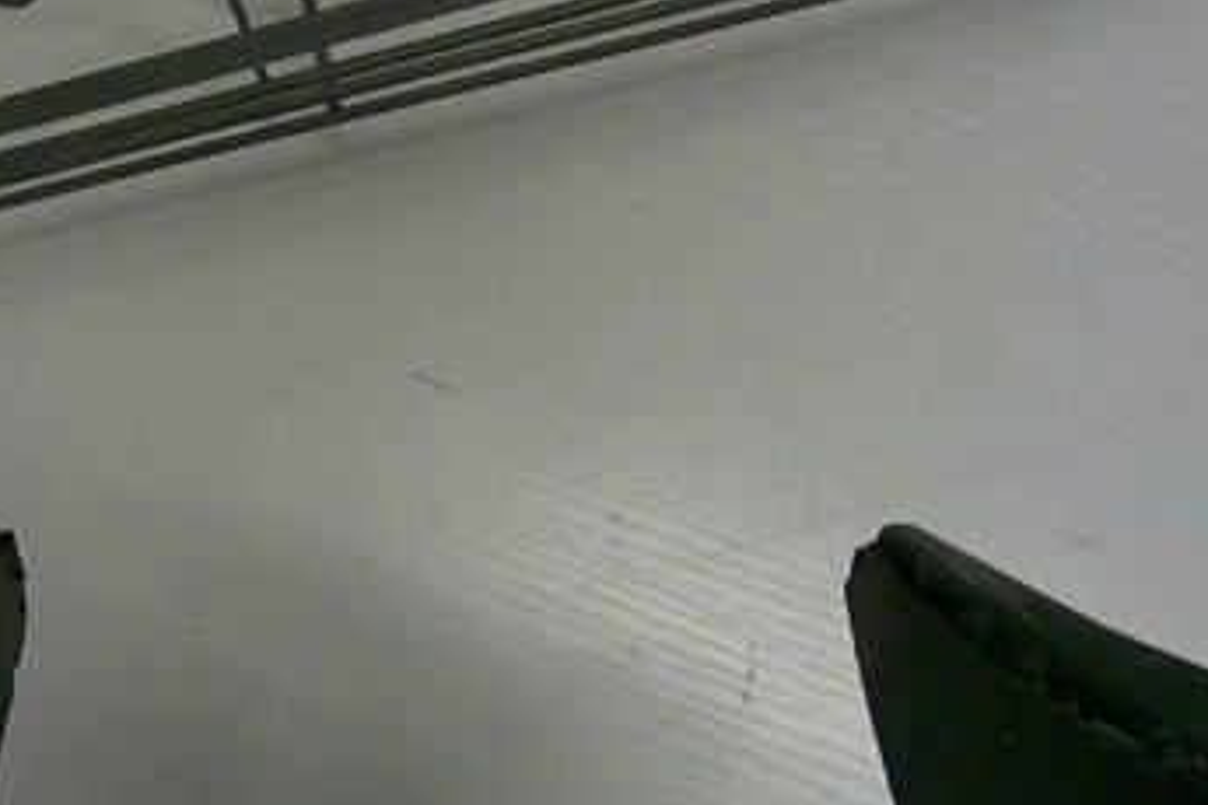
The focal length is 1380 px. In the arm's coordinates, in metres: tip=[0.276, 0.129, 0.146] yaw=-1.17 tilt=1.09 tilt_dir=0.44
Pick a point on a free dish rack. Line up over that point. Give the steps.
Free dish rack: at (365, 12)
Going straight down, the gripper lands at: (488, 627)
Error right in the image ≈ -0.016 m
Error up in the image ≈ 0.096 m
Image right, in the arm's axes = (cos(yaw), sin(yaw)) = (cos(-1.17), sin(-1.17)) = (0.390, -0.921)
Image up, in the arm's axes = (-sin(yaw), cos(yaw)) = (0.921, 0.390)
Move = error right * image right + error up * image up = -0.016 * (0.390, -0.921) + 0.096 * (0.921, 0.390) = (0.082, 0.052) m
New position = tip + move = (0.276, 0.129) + (0.082, 0.052) = (0.358, 0.181) m
Length of the move = sqrt(0.082^2 + 0.052^2) = 0.097 m
Lined up already (within 0.02 m)? 0.097 >= 0.02, so no
